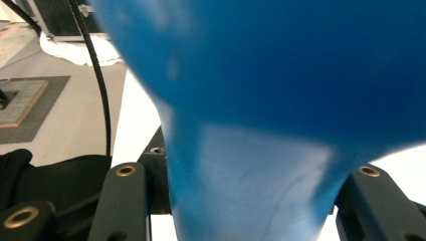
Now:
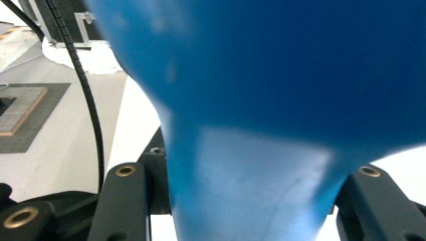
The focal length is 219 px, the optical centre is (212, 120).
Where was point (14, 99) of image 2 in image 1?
[17, 93]
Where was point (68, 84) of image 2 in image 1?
[68, 77]
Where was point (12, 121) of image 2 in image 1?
[17, 112]
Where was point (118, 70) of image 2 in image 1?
[116, 62]
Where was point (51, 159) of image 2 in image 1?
[57, 147]
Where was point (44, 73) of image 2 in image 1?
[44, 67]
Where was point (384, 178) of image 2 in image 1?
on the gripper
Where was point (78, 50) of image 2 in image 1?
[76, 44]
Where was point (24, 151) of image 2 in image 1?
[30, 140]
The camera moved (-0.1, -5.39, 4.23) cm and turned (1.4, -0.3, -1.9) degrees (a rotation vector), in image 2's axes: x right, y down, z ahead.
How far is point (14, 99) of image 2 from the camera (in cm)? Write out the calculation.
In image 1: (17, 93)
Lens distortion: small
Without the rotation = (17, 93) rotated by (-1.4, 0.3, 1.9) degrees = (21, 92)
Disparity in x = 21 - 14 = 7 px, too small to triangulate
Depth by eye: about 135.5 cm
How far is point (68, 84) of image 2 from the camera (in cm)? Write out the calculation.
In image 1: (68, 77)
Lens distortion: small
Without the rotation = (68, 77) rotated by (-1.4, 0.3, 1.9) degrees = (72, 78)
Disparity in y = 78 - 84 = -6 px, too small to triangulate
Depth by eye: about 153.7 cm
